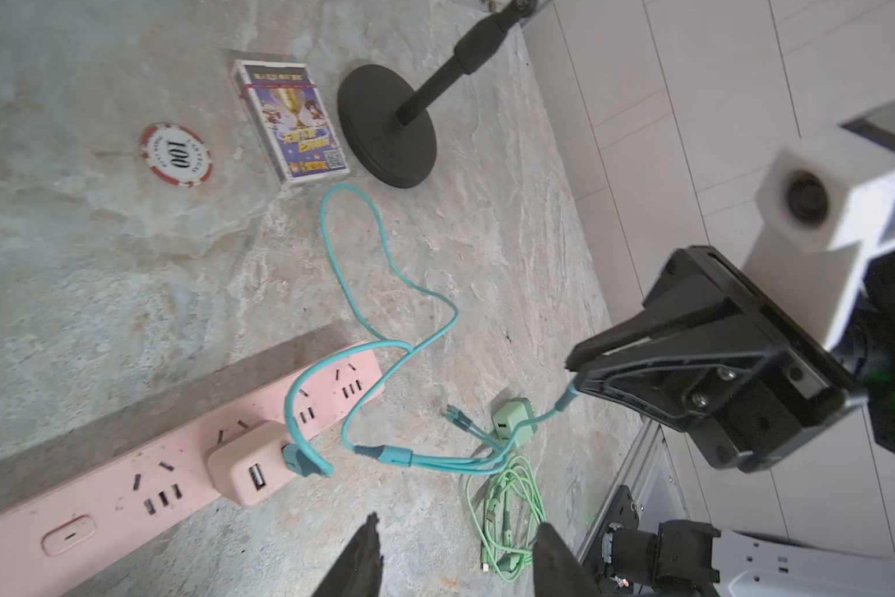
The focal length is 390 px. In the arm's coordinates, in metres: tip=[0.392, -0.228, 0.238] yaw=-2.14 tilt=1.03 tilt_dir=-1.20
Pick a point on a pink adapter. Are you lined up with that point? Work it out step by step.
Pink adapter: at (249, 471)
Where the gripper would land if it went straight down: (254, 489)
Offset right in the image ≈ -0.004 m
Offset up in the image ≈ 0.008 m
Image right, in the arm's axes = (cos(yaw), sin(yaw)) = (cos(-2.14), sin(-2.14)) = (-0.539, -0.842)
Image up, in the arm's axes = (-sin(yaw), cos(yaw)) = (0.842, -0.539)
Move = offset right × image right + offset up × image up = -0.004 × (-0.539, -0.842) + 0.008 × (0.842, -0.539) = (0.009, -0.001) m
Goal = tip + move = (0.392, -0.228) + (0.009, -0.001) = (0.401, -0.229) m
Length of the move = √(0.009² + (-0.001)²) = 0.009 m
Lined up (within 0.02 m)? 0.009 < 0.02, so yes
